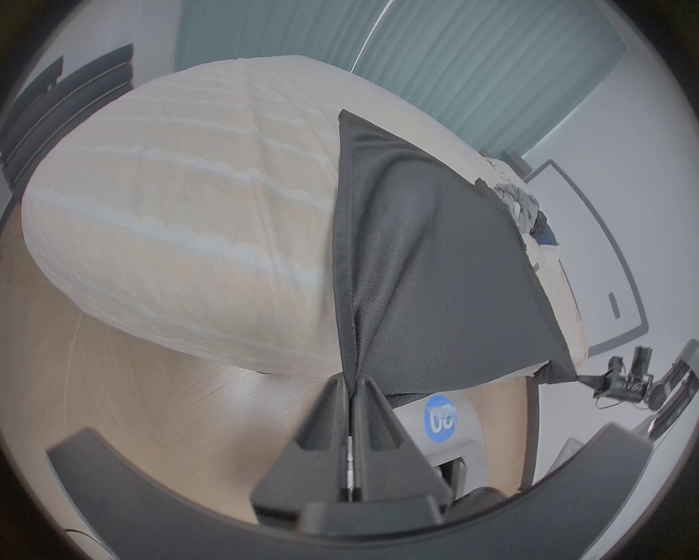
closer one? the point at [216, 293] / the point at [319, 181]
the point at [216, 293]
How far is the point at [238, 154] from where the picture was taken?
15.4 centimeters
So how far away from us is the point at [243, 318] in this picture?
11.9 centimeters
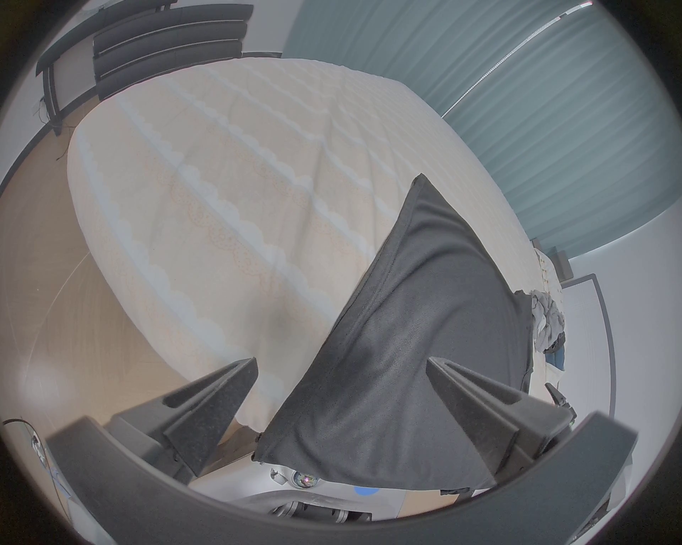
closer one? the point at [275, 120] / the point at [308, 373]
the point at [308, 373]
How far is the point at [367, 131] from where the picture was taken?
28.6 centimeters
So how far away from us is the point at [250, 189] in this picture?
15.3 centimeters
